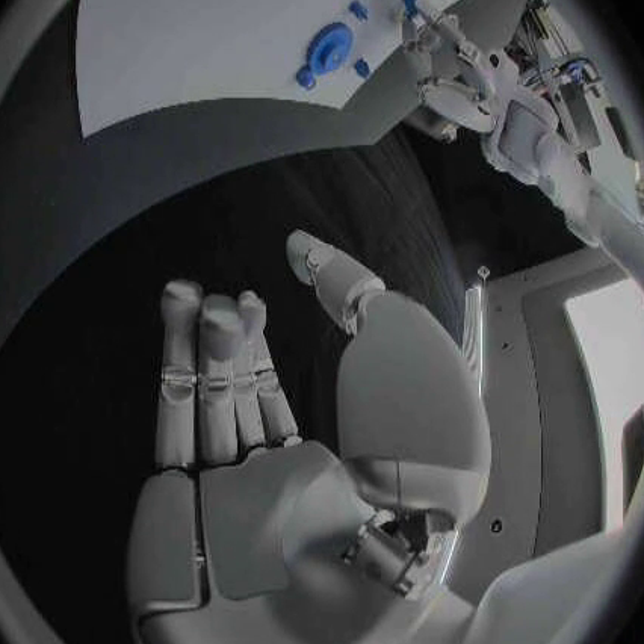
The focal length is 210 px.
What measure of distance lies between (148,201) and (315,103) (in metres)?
0.279

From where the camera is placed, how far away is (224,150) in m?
0.229

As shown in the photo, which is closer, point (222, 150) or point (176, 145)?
point (176, 145)

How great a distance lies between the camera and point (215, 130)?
184mm

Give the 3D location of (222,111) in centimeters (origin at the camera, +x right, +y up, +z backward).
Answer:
(-10.6, 19.2, -16.6)

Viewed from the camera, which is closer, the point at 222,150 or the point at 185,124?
the point at 185,124

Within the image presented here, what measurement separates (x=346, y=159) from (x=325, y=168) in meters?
0.264

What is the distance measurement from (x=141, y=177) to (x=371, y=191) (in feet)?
4.501

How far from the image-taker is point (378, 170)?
4.630ft

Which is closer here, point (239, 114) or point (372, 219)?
point (239, 114)

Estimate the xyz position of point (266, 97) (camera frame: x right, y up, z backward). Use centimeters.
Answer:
(-6.3, 22.5, -19.0)

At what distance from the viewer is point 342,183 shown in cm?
105.6

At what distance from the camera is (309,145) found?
0.401m

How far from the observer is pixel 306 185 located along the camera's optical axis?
86.1cm

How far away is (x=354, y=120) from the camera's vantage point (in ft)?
1.345

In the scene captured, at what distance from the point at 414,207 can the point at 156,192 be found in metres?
2.139

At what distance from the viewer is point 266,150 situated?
310 mm

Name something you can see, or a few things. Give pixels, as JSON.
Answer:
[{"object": "bare table", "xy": [173, 207]}]
